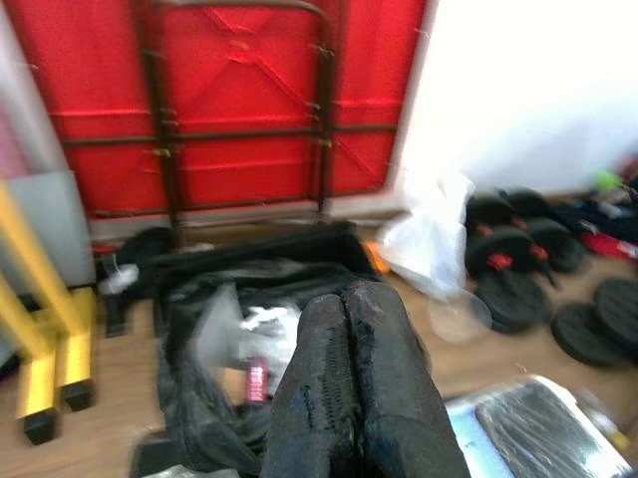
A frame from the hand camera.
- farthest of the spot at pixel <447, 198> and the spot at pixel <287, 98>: The spot at pixel <447, 198>
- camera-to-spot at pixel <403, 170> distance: 1.251 meters
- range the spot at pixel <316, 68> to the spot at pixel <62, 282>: 0.762 meters
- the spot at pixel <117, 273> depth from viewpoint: 1.108 meters
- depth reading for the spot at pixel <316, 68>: 0.940 meters
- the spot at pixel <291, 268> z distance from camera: 0.884 meters
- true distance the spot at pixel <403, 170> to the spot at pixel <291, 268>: 0.559 meters
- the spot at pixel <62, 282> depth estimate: 0.898 meters
